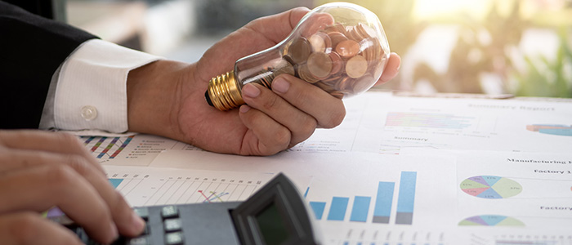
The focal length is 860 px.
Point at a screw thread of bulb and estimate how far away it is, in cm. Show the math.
Position in the image: (224, 92)
Opposite edges: (221, 74), (228, 109)
Size in the image = sqrt((228 - 221)^2 + (109 - 74)^2) = 36 px
Actual size: about 2.6 cm
Distance = focal length * actual size / size in the image = 860 * 2.6 / 36 = 62.1 cm
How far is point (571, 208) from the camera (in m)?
0.539
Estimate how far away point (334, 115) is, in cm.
61.5
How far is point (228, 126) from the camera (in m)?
0.651
